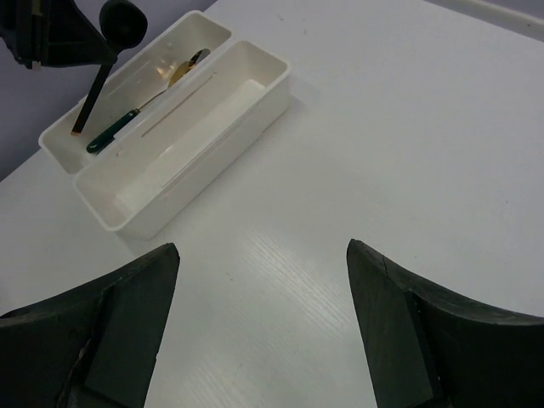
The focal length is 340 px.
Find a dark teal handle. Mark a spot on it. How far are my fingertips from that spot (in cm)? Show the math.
Where the fingertips would meet: at (261, 249), depth ≈ 14.9 cm
Dark teal handle: at (99, 139), depth ≈ 45.1 cm
Forward = object depth - fingertip depth = 45.1 - 14.9 = 30.2 cm
Right of the fingertips ≈ -23.1 cm
Down from the fingertips ≈ -10.9 cm
Total distance = √(forward² + right² + down²) = √(30.2² + (-23.1)² + (-10.9)²) = 39.6 cm
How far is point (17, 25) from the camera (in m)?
0.27
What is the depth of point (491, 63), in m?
0.40
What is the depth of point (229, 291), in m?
0.34
